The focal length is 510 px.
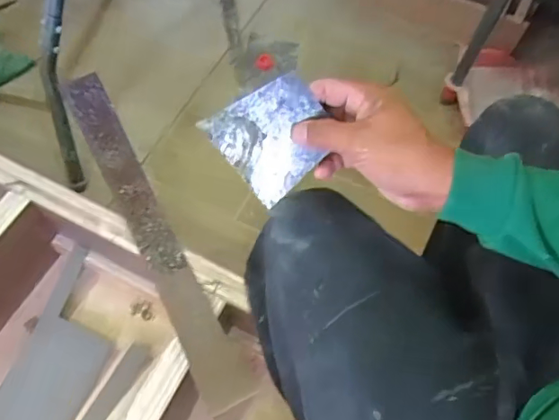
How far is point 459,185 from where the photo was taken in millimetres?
400

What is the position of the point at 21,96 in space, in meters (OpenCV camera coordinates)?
(-0.552, -0.242, 1.079)

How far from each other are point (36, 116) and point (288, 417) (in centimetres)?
86.9

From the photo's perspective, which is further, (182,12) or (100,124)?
(182,12)

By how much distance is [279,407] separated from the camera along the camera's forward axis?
0.52 meters

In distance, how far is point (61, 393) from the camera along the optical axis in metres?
0.77

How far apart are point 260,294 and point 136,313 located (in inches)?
9.70

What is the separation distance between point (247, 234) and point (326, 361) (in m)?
0.60

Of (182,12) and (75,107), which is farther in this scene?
(182,12)

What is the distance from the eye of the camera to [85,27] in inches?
43.66

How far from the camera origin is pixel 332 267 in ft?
1.59

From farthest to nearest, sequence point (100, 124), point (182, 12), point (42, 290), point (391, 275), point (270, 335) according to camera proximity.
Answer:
1. point (182, 12)
2. point (42, 290)
3. point (100, 124)
4. point (270, 335)
5. point (391, 275)

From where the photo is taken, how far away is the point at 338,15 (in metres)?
1.23

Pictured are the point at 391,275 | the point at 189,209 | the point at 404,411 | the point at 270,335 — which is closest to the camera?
the point at 404,411

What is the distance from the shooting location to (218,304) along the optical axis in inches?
23.80

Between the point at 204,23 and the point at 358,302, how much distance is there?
0.98 m

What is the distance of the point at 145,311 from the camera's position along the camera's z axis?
735 millimetres

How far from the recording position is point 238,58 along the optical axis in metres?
1.20

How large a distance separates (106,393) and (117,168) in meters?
0.32

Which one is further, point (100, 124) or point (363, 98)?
point (100, 124)

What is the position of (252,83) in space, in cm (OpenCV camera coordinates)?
(-6.3, -28.7, 115.7)

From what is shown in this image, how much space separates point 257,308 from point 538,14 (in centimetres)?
111.5

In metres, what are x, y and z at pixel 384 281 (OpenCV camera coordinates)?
(0.097, 0.066, 0.475)
